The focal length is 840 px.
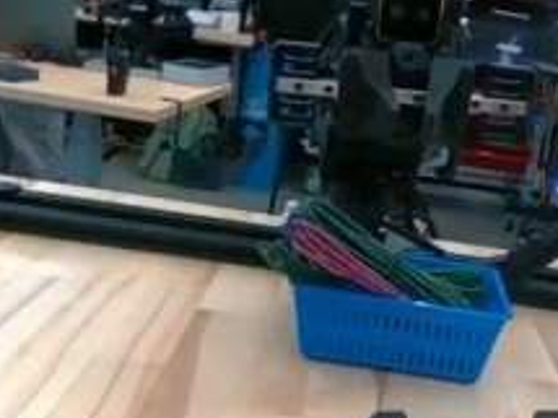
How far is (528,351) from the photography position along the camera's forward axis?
64.0 cm

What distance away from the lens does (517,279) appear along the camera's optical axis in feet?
2.460

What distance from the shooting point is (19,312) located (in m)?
0.610

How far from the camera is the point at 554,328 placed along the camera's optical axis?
70.1cm

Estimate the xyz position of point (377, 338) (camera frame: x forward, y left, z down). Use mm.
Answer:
(567, -68, 89)

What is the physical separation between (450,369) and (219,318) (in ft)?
0.589

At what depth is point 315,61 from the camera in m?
0.604

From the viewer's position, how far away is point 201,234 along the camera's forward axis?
0.792 m

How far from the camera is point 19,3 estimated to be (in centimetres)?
241.7

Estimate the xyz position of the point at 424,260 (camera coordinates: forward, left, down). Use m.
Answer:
(0.627, -0.111, 0.039)

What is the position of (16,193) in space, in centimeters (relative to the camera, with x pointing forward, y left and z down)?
(83.6, 24.1, -1.1)

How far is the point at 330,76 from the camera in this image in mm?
608

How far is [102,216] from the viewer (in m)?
0.814
